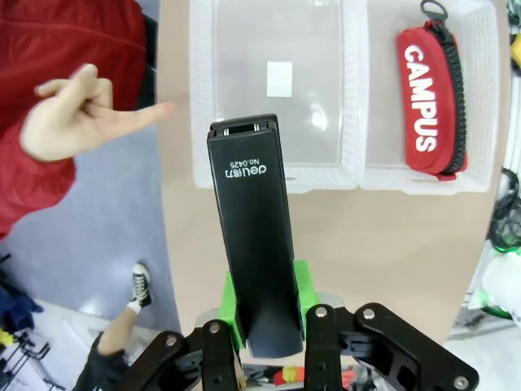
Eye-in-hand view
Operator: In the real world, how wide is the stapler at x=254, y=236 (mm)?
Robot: Around 27 millimeters
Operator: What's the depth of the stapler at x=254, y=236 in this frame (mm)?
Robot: Around 117 millimeters
